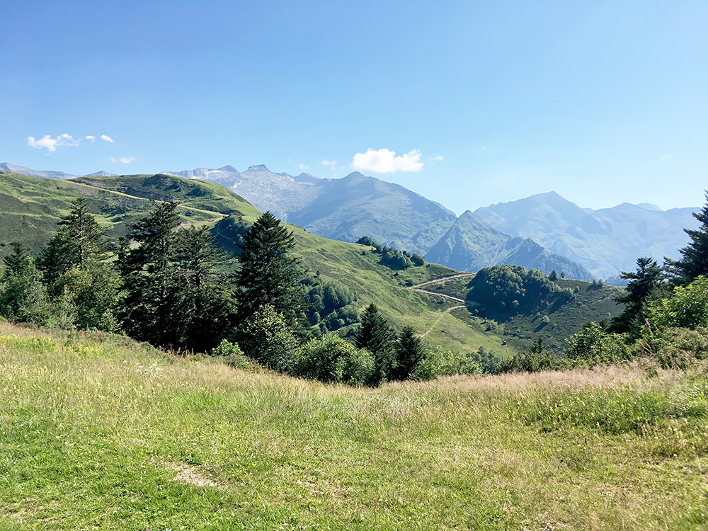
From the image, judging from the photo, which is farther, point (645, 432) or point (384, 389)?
point (384, 389)

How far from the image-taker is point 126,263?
41.1 m

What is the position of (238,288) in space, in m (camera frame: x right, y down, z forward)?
(-15.38, 3.06, 43.84)

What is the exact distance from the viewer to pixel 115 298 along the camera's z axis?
1580 inches

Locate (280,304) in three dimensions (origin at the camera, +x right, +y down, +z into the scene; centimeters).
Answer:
(-886, 471, 3953)

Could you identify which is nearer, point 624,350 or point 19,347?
point 19,347

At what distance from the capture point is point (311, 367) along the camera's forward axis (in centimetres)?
3797

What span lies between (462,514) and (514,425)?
3.55 meters

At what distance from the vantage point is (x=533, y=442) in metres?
6.90

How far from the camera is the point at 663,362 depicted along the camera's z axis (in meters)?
9.63

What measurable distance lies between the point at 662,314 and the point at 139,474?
3428 centimetres

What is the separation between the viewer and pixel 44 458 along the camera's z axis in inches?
229

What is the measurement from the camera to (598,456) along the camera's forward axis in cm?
614

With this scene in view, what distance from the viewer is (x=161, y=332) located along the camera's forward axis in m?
37.1

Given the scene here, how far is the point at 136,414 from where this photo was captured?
24.3ft

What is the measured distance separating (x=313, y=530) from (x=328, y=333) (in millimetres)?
41339

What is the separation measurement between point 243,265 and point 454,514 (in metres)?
39.1

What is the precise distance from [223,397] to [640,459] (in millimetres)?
9116

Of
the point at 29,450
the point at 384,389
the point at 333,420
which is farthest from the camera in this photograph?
the point at 384,389

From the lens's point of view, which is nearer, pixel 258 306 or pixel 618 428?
pixel 618 428

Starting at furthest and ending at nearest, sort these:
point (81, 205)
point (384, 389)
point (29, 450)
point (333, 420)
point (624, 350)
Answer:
point (81, 205), point (624, 350), point (384, 389), point (333, 420), point (29, 450)

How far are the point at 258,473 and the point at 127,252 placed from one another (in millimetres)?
48314

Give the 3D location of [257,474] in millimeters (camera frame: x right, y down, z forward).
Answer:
(-1733, 3739, 5918)
